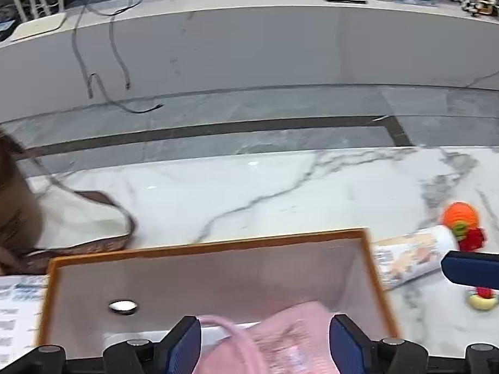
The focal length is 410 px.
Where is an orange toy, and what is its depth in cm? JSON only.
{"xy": [462, 221], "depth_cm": 37.5}
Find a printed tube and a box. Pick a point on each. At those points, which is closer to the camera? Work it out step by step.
Printed tube: at (416, 256), depth ≈ 36.5 cm
Box: at (206, 253), depth ≈ 26.1 cm
Compare the depths: 26.1 < 36.5
Answer: box
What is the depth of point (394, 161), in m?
0.486
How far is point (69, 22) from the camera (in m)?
1.085
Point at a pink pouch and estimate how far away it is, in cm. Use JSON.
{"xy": [293, 371], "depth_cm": 28.1}
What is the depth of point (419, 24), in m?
1.195
